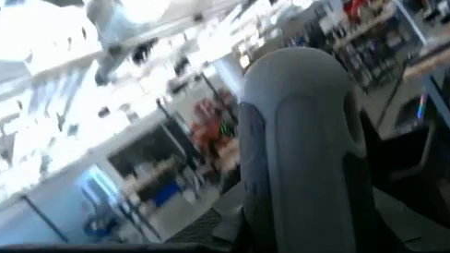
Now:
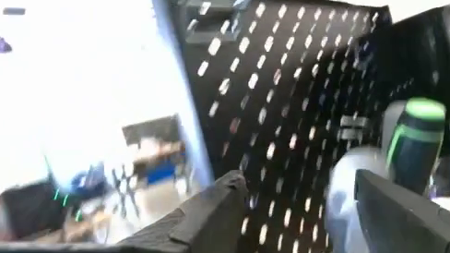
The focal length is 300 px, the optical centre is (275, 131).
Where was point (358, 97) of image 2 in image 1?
hidden
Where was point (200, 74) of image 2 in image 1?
out of view
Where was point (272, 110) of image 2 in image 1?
out of view
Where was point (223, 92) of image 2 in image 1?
out of view
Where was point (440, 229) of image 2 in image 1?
on the gripper
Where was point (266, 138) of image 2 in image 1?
out of view
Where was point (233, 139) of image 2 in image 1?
out of view
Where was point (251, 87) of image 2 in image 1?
out of view
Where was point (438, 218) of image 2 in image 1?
on the gripper
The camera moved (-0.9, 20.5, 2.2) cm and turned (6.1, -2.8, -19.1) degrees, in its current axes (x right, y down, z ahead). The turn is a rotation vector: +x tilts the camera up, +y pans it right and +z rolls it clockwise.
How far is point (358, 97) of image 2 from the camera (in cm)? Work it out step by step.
Same point in image 1: hidden, so can't triangulate
Depth by eye ≈ 31.0 cm
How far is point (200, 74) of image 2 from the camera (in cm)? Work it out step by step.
Same point in image 1: out of view, so can't triangulate
Depth by eye ≈ 18.0 cm
